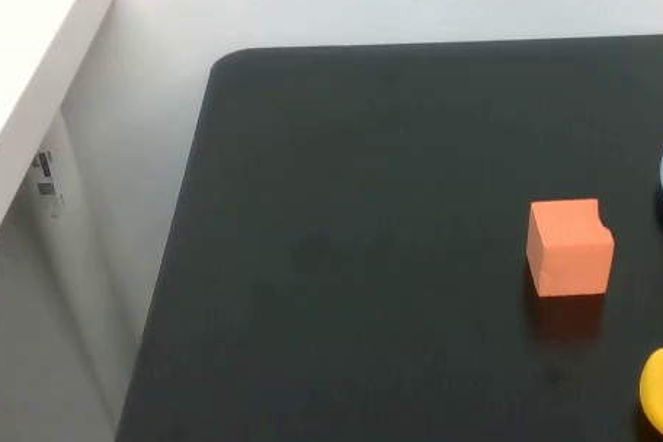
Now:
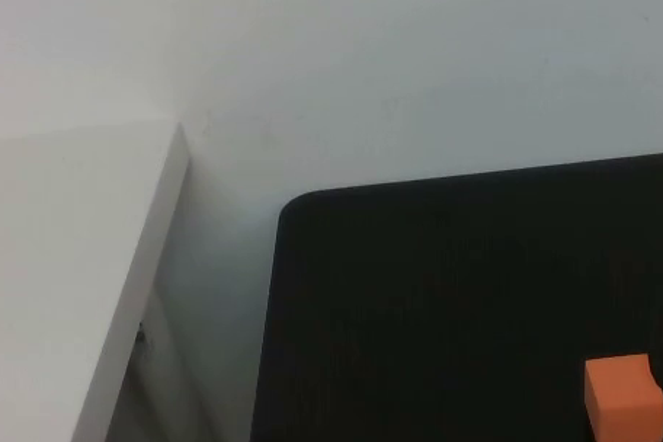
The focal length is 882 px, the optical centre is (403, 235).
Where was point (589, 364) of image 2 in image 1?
[535, 206]
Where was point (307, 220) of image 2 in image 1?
[239, 74]
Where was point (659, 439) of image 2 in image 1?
[603, 288]
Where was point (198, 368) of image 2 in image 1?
[113, 242]
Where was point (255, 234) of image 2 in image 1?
[183, 91]
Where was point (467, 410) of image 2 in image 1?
[401, 253]
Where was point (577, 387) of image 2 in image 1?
[521, 241]
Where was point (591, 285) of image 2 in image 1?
[540, 148]
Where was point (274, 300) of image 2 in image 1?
[198, 141]
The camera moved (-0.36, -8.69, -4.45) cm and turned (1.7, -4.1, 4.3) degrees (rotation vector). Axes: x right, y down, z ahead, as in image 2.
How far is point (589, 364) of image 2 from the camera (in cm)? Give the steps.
Same point in image 1: (535, 206)
Lens distortion: small
Without the rotation = (535, 206) rotated by (-1.7, 4.1, -4.3) degrees = (599, 220)
Shift in y = 220 - 364 = -144 px
Pixels from centre = 220 - 235 = -15 px
Depth = (focal length * move down - pixels from centre * move ahead) / shift = (882 * (-8.69) - (-15) * (-4.45)) / (-144) = (-7664.58 - 66.75) / (-144) = -7731.33 / (-144) = 53.7 cm
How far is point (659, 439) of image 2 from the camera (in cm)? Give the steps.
Same point in image 1: (603, 288)
Lens distortion: small
Without the rotation = (603, 288) rotated by (-1.7, 4.1, -4.3) degrees = (676, 298)
Shift in y = 298 - 439 = -141 px
Pixels from centre = 298 - 235 = 63 px
Depth = (focal length * move down - pixels from centre * move ahead) / shift = (882 * (-8.69) - 63 * (-4.45)) / (-141) = (-7664.58 - (-280.35)) / (-141) = -7384.23 / (-141) = 52.4 cm
